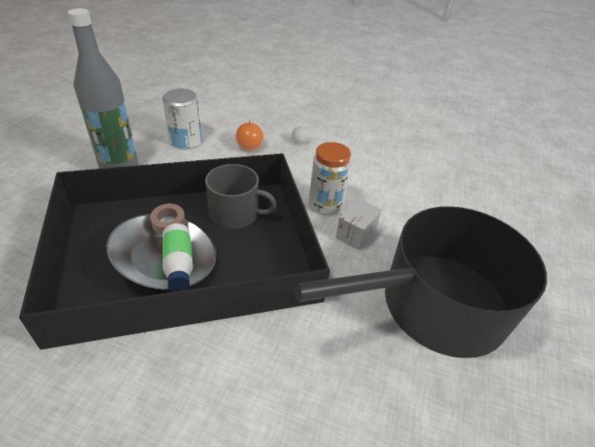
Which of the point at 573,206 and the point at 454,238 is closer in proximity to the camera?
the point at 454,238

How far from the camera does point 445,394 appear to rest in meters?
0.557

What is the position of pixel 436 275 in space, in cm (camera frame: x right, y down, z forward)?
(23.2, 8.6, 70.4)

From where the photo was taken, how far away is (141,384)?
0.537m

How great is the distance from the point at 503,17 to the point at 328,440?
1942 millimetres

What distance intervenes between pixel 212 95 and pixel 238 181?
435 mm

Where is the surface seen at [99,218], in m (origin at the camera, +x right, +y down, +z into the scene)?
(-0.352, -0.009, 0.745)

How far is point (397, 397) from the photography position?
1.803 ft

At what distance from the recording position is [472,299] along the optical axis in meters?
0.672

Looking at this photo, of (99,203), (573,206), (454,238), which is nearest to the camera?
(454,238)

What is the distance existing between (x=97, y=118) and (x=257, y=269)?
15.37 inches

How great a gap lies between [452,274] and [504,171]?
1.237 feet

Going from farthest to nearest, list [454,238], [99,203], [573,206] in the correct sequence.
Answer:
[573,206] > [99,203] > [454,238]

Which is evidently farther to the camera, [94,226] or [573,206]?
[573,206]

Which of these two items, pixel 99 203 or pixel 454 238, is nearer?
pixel 454 238

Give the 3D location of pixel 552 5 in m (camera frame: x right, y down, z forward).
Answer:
(1.221, -1.044, 2.017)

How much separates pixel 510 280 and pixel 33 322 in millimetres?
677

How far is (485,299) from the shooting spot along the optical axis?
674 mm

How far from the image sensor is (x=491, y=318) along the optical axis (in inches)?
20.71

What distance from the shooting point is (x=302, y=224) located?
710 millimetres

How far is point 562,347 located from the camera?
0.623 meters

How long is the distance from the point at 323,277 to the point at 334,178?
0.205 metres

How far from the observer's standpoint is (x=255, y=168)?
811 mm
